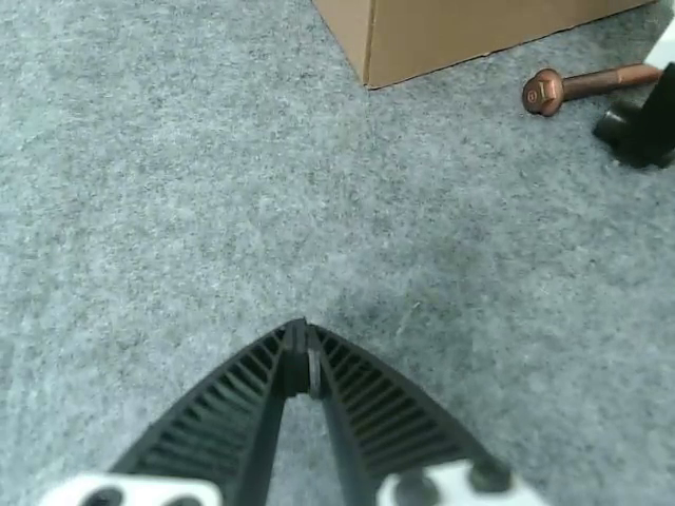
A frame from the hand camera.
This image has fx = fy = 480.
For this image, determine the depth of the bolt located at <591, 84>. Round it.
About 9in.
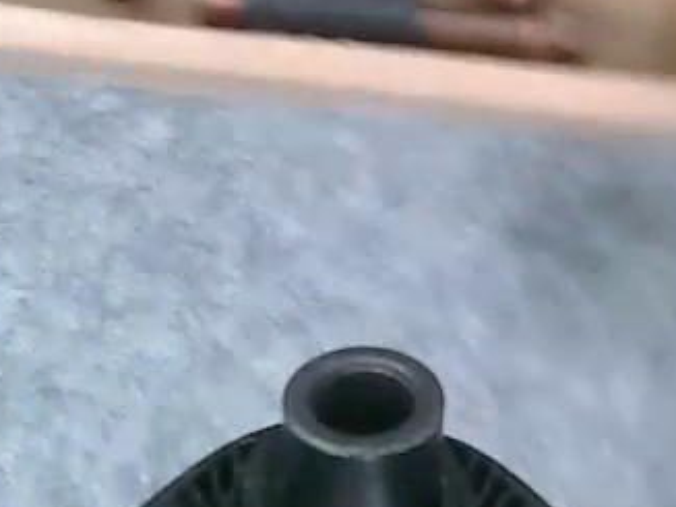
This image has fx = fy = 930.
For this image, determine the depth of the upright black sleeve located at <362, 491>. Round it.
About 4in.
